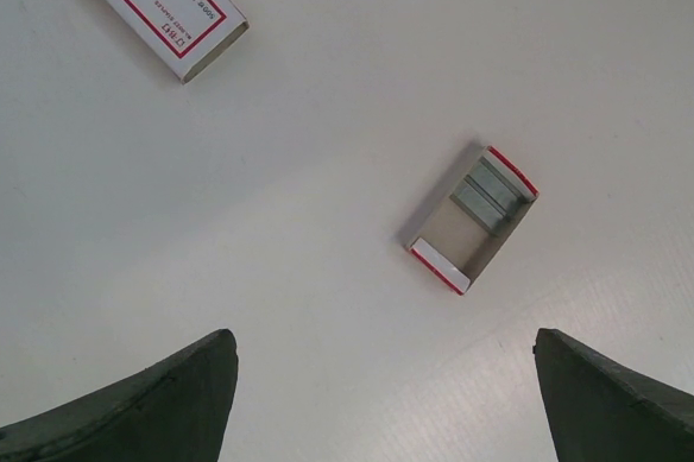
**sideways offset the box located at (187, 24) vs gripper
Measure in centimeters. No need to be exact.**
Left 8 cm

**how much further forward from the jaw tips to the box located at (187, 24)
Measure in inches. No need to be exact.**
5 in

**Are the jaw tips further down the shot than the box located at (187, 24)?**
Yes

